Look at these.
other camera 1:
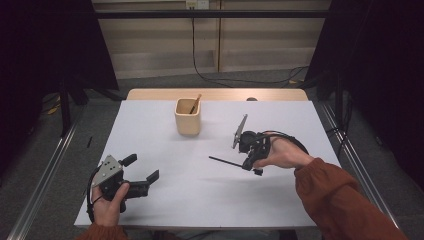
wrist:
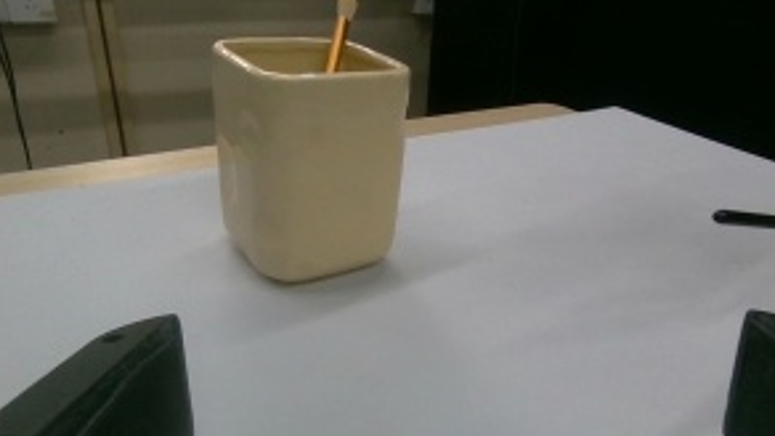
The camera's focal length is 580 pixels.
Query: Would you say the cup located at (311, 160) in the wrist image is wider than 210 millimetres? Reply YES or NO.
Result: NO
